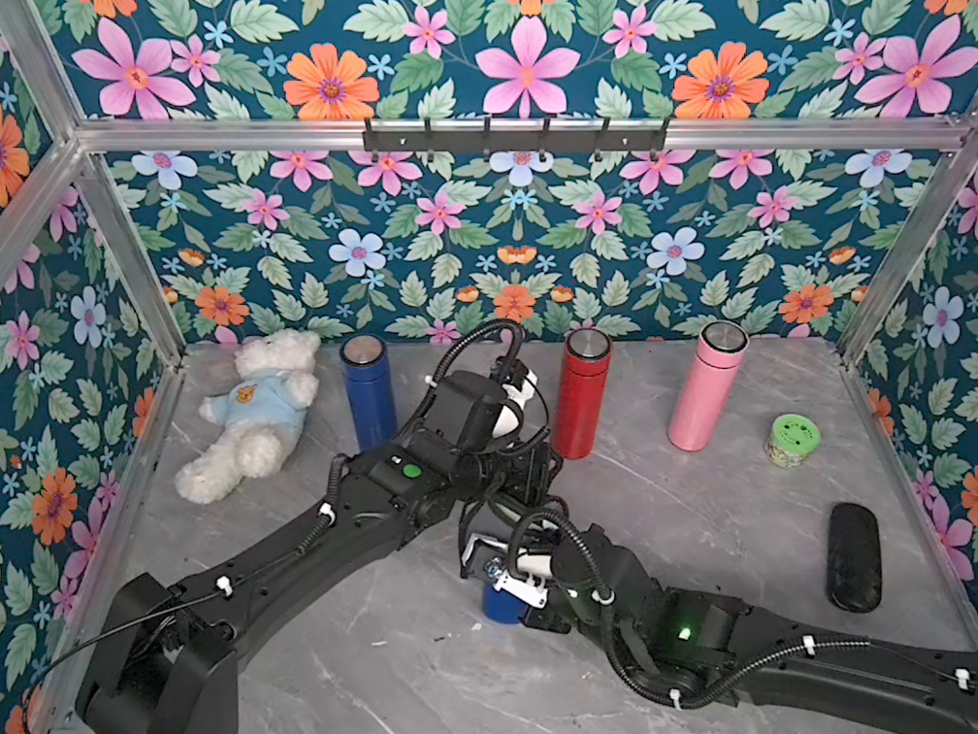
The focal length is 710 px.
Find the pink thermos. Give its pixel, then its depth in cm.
(722, 345), 93.3 cm
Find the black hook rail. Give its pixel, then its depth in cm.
(427, 141), 93.6 cm
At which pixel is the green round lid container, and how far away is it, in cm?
(793, 437), 104.5 cm
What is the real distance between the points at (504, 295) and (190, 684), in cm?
85.9
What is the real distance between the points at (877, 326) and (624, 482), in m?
0.533
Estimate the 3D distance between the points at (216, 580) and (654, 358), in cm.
91.2
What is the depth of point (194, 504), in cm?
100.1
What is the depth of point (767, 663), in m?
0.516
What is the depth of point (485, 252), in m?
1.129
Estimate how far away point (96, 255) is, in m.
1.049
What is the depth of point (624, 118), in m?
0.951
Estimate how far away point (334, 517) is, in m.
0.540
